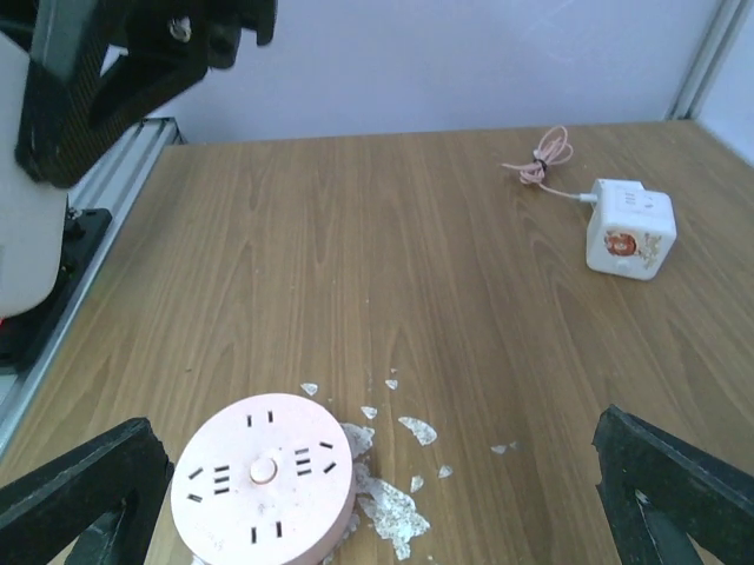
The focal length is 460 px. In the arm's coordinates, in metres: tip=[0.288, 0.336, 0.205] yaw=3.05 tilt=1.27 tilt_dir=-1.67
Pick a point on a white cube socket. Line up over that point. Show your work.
White cube socket: pixel (630, 230)
Spot straight below the gripper: below the picture
Offset right in the picture: about 0.204 m
Offset up in the picture: about 0.251 m
Picture right, in the arm's axes = (cos(yaw), sin(yaw)) = (cos(3.05), sin(3.05)) = (-0.996, 0.091)
Picture up, in the arm's axes = (-sin(yaw), cos(yaw)) = (-0.091, -0.996)
Move = offset right * picture right + offset up * picture up = 0.204 * (-0.996, 0.091) + 0.251 * (-0.091, -0.996) = (-0.226, -0.231) m
New position = tip + move = (0.288, 0.336) + (-0.226, -0.231) = (0.062, 0.105) m
Distance to move = sqrt((-0.226)^2 + (-0.231)^2) = 0.323 m
Already lined up (within 0.02 m)? 0.323 >= 0.02, so no
